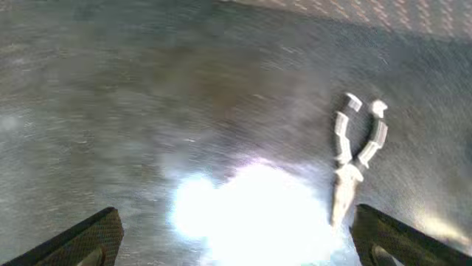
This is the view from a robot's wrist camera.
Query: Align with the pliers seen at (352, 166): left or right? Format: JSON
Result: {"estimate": "right"}
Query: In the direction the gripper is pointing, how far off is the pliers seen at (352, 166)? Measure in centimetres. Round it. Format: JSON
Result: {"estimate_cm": 19}
